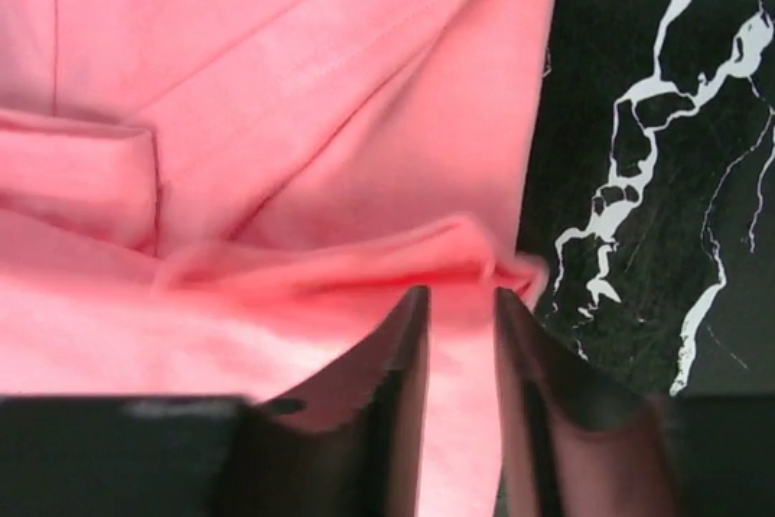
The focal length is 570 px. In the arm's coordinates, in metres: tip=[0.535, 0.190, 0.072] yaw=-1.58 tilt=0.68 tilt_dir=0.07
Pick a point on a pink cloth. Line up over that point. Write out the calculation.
Pink cloth: at (269, 75)
Spot straight below the gripper: (467, 263)
Error right in the picture ≈ -0.066 m
Error up in the picture ≈ 0.061 m
Picture right, in the arm's axes = (cos(yaw), sin(yaw)) = (cos(-1.58), sin(-1.58)) = (-0.009, -1.000)
Picture up, in the arm's axes = (-sin(yaw), cos(yaw)) = (1.000, -0.009)
Move = error right * picture right + error up * picture up = -0.066 * (-0.009, -1.000) + 0.061 * (1.000, -0.009) = (0.062, 0.065) m
Target = tip + move = (0.535, 0.190) + (0.062, 0.065) = (0.597, 0.255) m
Distance to move = sqrt(0.062^2 + 0.065^2) = 0.090 m
Lined up before moving (within 0.02 m)? 0.090 >= 0.02, so no
